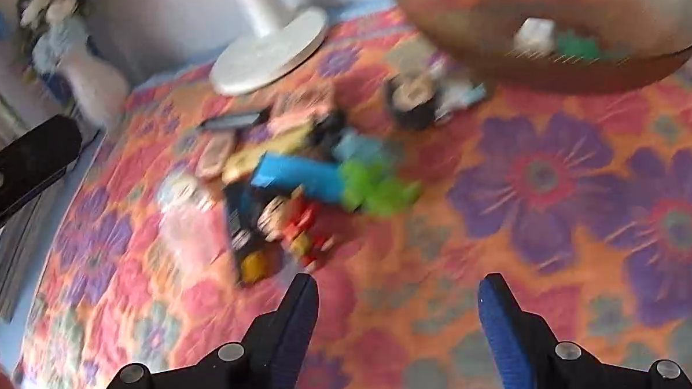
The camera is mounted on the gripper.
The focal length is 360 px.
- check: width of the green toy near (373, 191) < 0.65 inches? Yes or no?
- No.
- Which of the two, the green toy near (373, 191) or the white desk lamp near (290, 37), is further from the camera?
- Seen from the camera, of the green toy near (373, 191) and the white desk lamp near (290, 37) the further one is the white desk lamp.
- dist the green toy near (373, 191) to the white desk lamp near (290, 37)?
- The distance of the green toy near (373, 191) from the white desk lamp near (290, 37) is about 0.271 metres.
